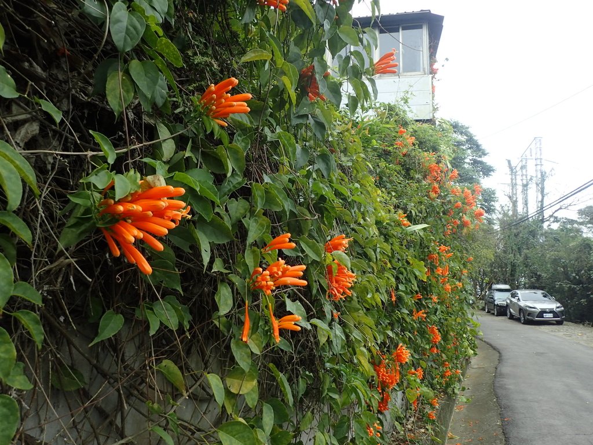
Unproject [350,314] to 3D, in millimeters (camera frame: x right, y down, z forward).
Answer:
(260, 444, 2240)

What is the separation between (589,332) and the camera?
1616 cm

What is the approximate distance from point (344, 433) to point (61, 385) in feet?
4.17

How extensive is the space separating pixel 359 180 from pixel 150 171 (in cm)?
185

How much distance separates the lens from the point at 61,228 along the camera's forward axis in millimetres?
1042

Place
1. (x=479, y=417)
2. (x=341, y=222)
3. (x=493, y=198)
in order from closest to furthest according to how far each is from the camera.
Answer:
(x=341, y=222) < (x=479, y=417) < (x=493, y=198)

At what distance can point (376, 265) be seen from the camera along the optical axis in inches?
116

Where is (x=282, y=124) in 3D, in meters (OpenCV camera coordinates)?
(-0.05, -0.36, 1.70)

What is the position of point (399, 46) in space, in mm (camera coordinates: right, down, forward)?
(2805, -4796, 12719)

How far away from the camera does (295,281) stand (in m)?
1.31

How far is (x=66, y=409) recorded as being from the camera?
43.9 inches

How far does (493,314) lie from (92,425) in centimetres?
2721

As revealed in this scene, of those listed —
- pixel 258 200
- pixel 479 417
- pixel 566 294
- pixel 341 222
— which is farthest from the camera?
pixel 566 294

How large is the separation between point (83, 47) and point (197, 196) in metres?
0.47

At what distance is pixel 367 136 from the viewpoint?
404 centimetres

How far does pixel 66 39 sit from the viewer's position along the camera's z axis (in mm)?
1112

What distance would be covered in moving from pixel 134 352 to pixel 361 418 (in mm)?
1277

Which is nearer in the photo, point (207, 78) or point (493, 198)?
point (207, 78)

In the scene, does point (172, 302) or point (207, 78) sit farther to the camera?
point (207, 78)

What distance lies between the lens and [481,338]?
42.7 feet

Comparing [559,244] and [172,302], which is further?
[559,244]

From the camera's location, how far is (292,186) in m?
1.74

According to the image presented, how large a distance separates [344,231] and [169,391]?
137 cm
